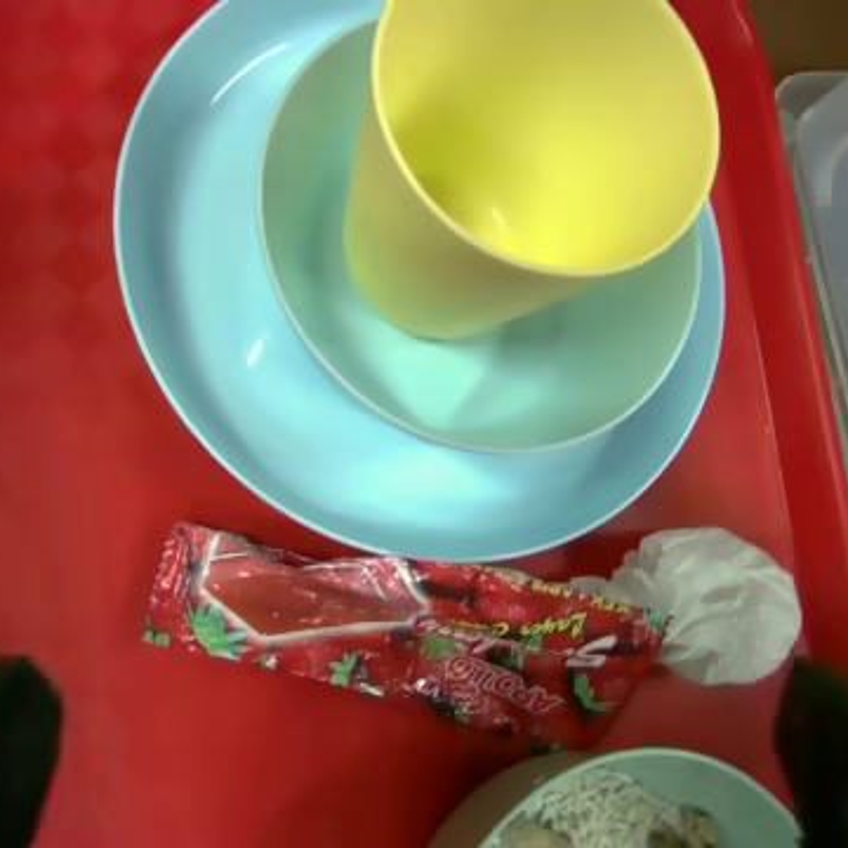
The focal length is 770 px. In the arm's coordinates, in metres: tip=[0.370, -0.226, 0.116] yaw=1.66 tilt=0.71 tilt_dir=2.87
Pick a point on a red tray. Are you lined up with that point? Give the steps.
Red tray: pixel (1, 467)
Spot straight below the gripper: (291, 631)
Error right in the picture ≈ -0.076 m
Error up in the picture ≈ 0.042 m
Picture right, in the arm's axes = (cos(yaw), sin(yaw)) = (cos(1.66), sin(1.66)) = (-0.089, 0.996)
Picture up, in the arm's axes = (-sin(yaw), cos(yaw)) = (-0.996, -0.089)
Move = error right · picture right + error up · picture up = -0.076 · (-0.089, 0.996) + 0.042 · (-0.996, -0.089) = (-0.035, -0.079) m
New position = tip + move = (0.370, -0.226) + (-0.035, -0.079) = (0.335, -0.305) m
Length of the move = √((-0.035)² + (-0.079)²) = 0.086 m
Lined up (within 0.02 m)? 0.086 ≥ 0.02, so no
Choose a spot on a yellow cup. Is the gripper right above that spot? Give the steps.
Yellow cup: pixel (554, 142)
Spot straight below the gripper: (291, 631)
Error right in the picture ≈ 0.054 m
Error up in the picture ≈ 0.122 m
Picture right, in the arm's axes = (cos(yaw), sin(yaw)) = (cos(1.66), sin(1.66)) = (-0.089, 0.996)
Picture up, in the arm's axes = (-sin(yaw), cos(yaw)) = (-0.996, -0.089)
Move = error right · picture right + error up · picture up = 0.054 · (-0.089, 0.996) + 0.122 · (-0.996, -0.089) = (-0.126, 0.043) m
New position = tip + move = (0.370, -0.226) + (-0.126, 0.043) = (0.244, -0.183) m
Length of the move = √((-0.126)² + 0.043²) = 0.133 m
Lined up (within 0.02 m)? 0.133 ≥ 0.02, so no
